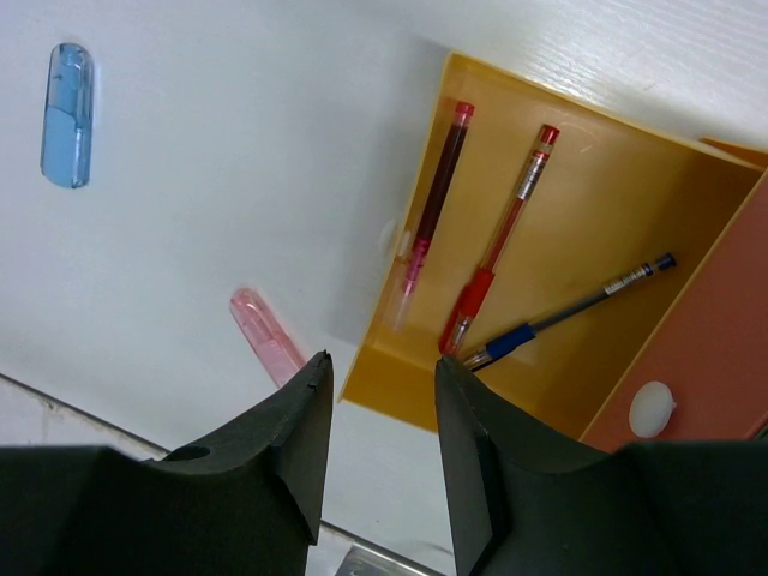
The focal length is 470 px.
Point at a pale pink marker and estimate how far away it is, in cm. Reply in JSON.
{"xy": [279, 354], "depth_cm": 32.5}
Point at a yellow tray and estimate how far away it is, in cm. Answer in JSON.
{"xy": [628, 195], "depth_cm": 24.7}
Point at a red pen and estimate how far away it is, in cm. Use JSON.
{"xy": [473, 294], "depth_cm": 28.1}
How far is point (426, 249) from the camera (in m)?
0.278
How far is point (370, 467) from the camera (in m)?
0.364
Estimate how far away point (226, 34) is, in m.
0.254
